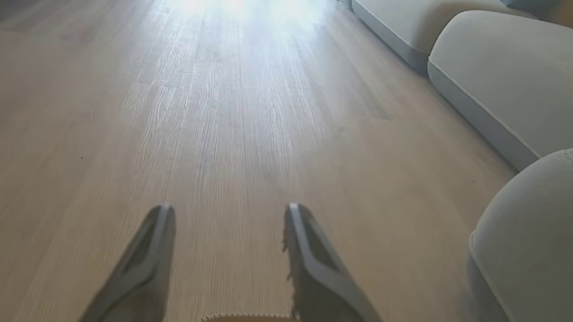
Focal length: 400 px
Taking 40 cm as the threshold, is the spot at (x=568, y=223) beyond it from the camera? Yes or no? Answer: yes
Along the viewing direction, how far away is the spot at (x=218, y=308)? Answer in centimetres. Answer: The spot at (x=218, y=308) appears at a camera distance of 64.0 cm.
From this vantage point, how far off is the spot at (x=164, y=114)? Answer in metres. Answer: Looking through the camera, the spot at (x=164, y=114) is about 1.123 m away.
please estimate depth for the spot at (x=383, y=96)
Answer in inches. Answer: The spot at (x=383, y=96) has a depth from the camera of 62.6 in.
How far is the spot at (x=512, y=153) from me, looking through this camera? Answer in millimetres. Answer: The spot at (x=512, y=153) appears at a camera distance of 1235 mm.
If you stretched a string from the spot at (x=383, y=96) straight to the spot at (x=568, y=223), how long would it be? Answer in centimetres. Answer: The direct distance between the spot at (x=383, y=96) and the spot at (x=568, y=223) works out to 107.4 cm.
